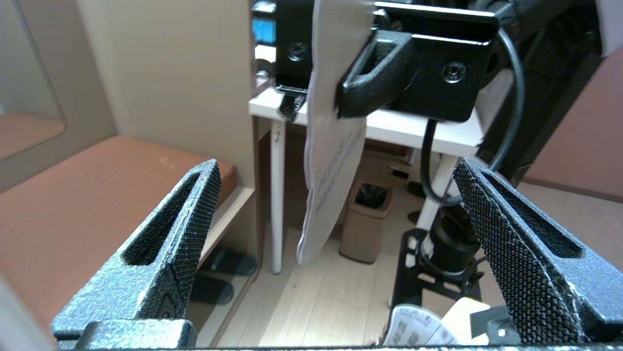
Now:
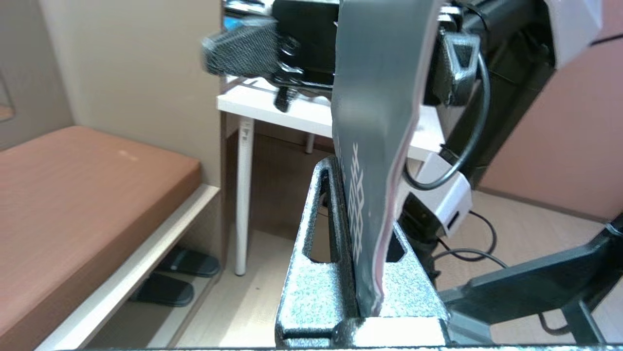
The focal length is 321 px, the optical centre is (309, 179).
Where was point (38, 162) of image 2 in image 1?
[88, 172]
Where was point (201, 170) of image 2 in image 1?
[236, 173]
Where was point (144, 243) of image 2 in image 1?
hidden
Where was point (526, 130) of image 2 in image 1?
[573, 115]
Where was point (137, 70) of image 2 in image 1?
[172, 80]
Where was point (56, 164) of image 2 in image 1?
[104, 173]
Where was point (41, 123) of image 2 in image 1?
[88, 134]
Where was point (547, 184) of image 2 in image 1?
[599, 171]
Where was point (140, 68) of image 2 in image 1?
[175, 77]
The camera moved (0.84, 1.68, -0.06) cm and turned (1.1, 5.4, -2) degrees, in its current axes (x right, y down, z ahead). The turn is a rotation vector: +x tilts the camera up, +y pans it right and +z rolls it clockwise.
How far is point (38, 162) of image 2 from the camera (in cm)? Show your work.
Match in image 1: (88, 172)
Lens distortion: small
Without the rotation = (88, 172) rotated by (-1.1, -5.4, 2) degrees = (41, 169)
Parallax in y = 169 - 162 = 7 px, too small to triangulate
Estimated depth: about 80.3 cm
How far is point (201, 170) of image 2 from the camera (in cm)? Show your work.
Match in image 1: (236, 173)
Lens distortion: small
Without the rotation = (236, 173) rotated by (-1.1, -5.4, 2) degrees = (204, 176)
Parallax in y = 176 - 170 = 6 px, too small to triangulate
Estimated depth: about 97.2 cm
